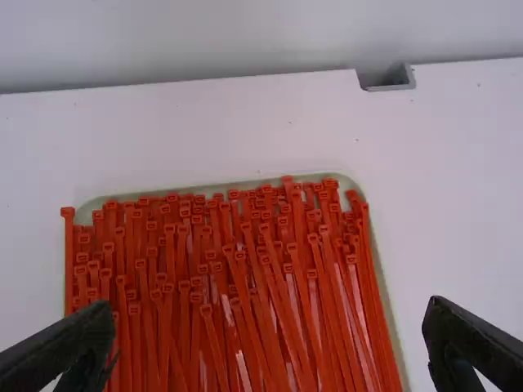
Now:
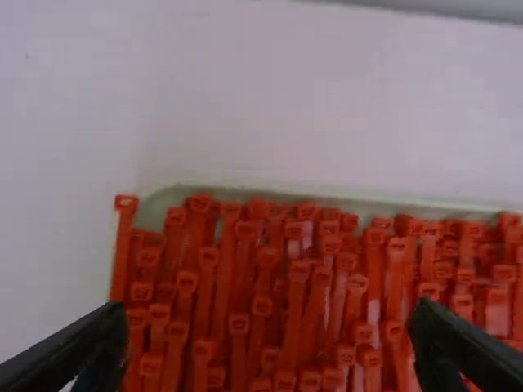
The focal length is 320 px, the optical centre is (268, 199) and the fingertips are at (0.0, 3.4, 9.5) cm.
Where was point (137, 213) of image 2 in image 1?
[75, 216]
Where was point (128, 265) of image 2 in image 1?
[73, 244]
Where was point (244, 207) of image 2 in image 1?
[136, 202]
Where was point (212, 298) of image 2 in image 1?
[124, 254]
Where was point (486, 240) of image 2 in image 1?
[279, 194]
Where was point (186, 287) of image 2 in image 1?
[108, 250]
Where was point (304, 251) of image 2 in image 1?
[173, 219]
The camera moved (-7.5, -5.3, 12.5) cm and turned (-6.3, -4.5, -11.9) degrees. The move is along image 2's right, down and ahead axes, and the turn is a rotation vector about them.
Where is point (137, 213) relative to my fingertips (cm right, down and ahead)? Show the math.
Same point in image 1: (75, 216)
Lens distortion: small
With the camera's turn undone = (75, 216) rotated by (6.3, 4.5, 11.9) degrees = (111, 145)
Shift in y = 145 - 213 = -68 px
Pixels from centre = 145 - 199 = -54 px
Depth = (focal length · move down - pixels from centre · move ahead) / shift = (320 · (-5.3) - (-54) · 12.5) / (-68) = (-1696 - (-675)) / (-68) = -1021 / (-68) = 15.0 cm
Right of the camera = (x - centre x) · depth / focal length = (137 - 268) · 15.0 / 320 = -6.1 cm
Down from the camera = (y - centre y) · depth / focal length = (213 - 199) · 15.0 / 320 = 0.7 cm
From the fingertips = (right, down, depth) - fingertips = (-6.1, 0.7, 15.0) - (0.0, 3.4, 9.5) = (-6.1, -2.7, 5.5) cm
Between the fingers? no
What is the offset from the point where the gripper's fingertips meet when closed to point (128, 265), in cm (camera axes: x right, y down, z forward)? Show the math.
Same point in image 1: (73, 244)
Lens distortion: small
With the camera's turn undone = (73, 244) rotated by (6.3, 4.5, 11.9) degrees = (105, 171)
Shift in y = 171 - 265 = -94 px
Pixels from centre = 171 - 199 = -28 px
Depth = (focal length · move down - pixels from centre · move ahead) / shift = (320 · (-5.3) - (-28) · 12.5) / (-94) = (-1696 - (-350)) / (-94) = -1346 / (-94) = 14.3 cm
Right of the camera = (x - centre x) · depth / focal length = (128 - 268) · 14.3 / 320 = -6.3 cm
Down from the camera = (y - centre y) · depth / focal length = (265 - 199) · 14.3 / 320 = 2.9 cm
From the fingertips = (right, down, depth) - fingertips = (-6.3, 2.9, 14.3) - (0.0, 3.4, 9.5) = (-6.3, -0.5, 4.8) cm
Between the fingers? no
